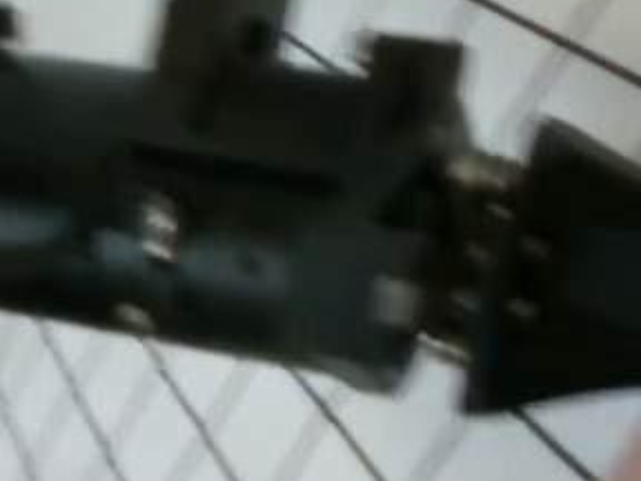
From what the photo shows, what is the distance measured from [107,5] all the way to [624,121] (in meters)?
0.364

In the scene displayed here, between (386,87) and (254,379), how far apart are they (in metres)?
0.203

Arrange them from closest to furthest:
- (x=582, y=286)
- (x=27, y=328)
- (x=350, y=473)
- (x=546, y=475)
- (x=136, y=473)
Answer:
(x=582, y=286) < (x=546, y=475) < (x=350, y=473) < (x=136, y=473) < (x=27, y=328)

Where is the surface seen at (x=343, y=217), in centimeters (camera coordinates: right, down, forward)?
(0.4, -0.4, 23.1)

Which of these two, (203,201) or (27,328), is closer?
(203,201)

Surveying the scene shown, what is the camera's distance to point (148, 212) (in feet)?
0.787

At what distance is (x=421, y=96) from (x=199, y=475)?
227 millimetres

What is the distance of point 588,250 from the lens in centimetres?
22.6

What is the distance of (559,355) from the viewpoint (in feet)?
0.753

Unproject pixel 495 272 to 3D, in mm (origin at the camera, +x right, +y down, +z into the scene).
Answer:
(29, 6, 230)

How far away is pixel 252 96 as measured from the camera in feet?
0.807

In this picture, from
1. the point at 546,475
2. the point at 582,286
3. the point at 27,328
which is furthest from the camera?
the point at 27,328

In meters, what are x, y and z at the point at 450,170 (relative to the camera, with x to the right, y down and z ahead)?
(0.022, -0.012, 0.240)

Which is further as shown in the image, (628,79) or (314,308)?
(628,79)

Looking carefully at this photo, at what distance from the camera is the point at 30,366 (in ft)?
1.868

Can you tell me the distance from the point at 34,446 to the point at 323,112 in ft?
1.108

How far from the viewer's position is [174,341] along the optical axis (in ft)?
0.829

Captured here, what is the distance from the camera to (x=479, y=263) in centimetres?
23.3

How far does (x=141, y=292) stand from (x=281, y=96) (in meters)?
0.043

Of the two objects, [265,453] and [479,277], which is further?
[265,453]

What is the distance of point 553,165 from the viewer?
0.227 m

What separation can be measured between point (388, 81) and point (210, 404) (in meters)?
0.224

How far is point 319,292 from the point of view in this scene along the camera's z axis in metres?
0.230
